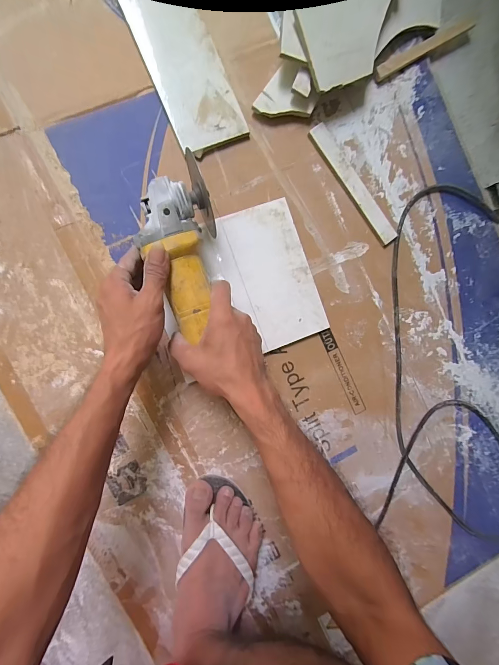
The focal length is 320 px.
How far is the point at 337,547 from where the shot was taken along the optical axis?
297 millimetres

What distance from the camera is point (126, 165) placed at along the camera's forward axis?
16.89 inches

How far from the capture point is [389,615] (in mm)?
272

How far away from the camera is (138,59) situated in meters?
0.42

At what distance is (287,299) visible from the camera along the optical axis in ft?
1.51

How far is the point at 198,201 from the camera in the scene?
37.7 cm

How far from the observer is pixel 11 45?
402 mm

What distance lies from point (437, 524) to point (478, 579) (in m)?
0.14

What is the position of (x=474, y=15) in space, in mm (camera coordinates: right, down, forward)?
(349, -492, 495)

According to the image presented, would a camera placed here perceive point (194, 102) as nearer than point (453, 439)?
Yes

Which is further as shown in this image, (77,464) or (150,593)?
(150,593)

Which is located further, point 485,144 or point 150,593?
point 485,144

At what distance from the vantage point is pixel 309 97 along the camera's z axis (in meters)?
0.44

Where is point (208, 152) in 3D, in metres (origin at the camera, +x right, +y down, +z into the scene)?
(-0.056, -0.251, 0.443)

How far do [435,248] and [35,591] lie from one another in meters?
0.61

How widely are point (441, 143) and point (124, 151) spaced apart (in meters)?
0.47

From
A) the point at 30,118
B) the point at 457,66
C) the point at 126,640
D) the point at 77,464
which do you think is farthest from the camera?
the point at 457,66

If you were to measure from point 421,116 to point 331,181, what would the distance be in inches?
7.12

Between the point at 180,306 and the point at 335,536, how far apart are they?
282 millimetres

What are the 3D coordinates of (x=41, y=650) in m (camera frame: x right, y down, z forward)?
(-0.151, 0.231, 0.232)

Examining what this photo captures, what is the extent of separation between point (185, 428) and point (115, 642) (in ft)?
1.05

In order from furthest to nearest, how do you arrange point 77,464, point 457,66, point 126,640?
point 457,66, point 126,640, point 77,464

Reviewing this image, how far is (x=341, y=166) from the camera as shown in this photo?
470 millimetres
